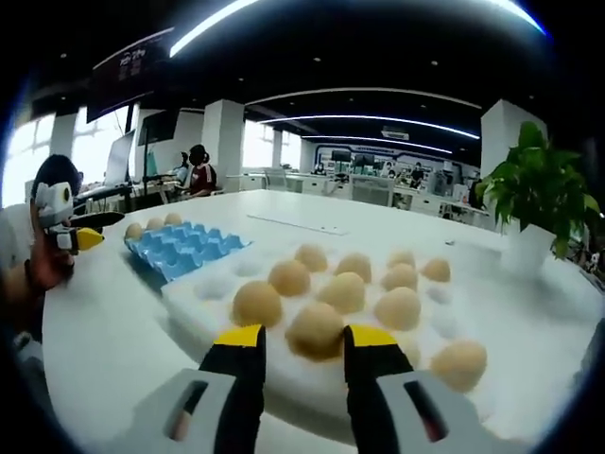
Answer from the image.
**How far off is the spot at pixel 167,323 from whoever took this picture? A rough figure will do.**
Somewhere near 0.15 m.

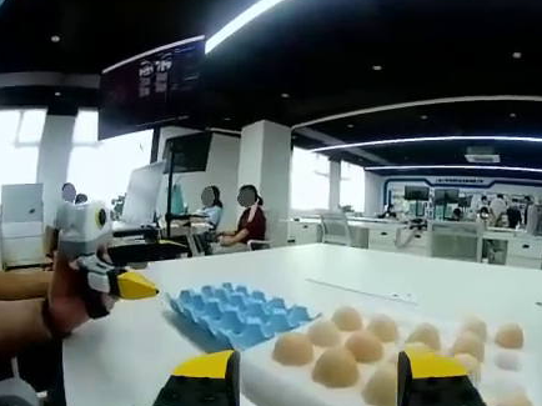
**How far off is the spot at pixel 355,370 from whoever took this picture? A rough figure will do.**
Somewhere near 0.19 m.

